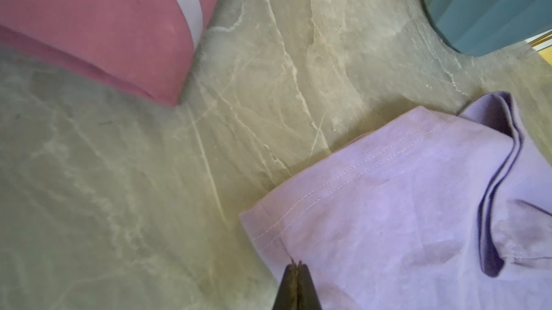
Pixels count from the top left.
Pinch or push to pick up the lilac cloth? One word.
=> Pinch
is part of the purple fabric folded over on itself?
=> Yes, on the right side.
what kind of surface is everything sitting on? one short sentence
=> It's a grey-green surface with pale, marble-like veins.
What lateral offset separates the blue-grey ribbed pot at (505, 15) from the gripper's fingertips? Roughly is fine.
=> 166 millimetres to the right
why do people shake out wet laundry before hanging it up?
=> To reduce wrinkles
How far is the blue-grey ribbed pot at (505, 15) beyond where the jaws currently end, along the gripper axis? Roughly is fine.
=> About 128 millimetres
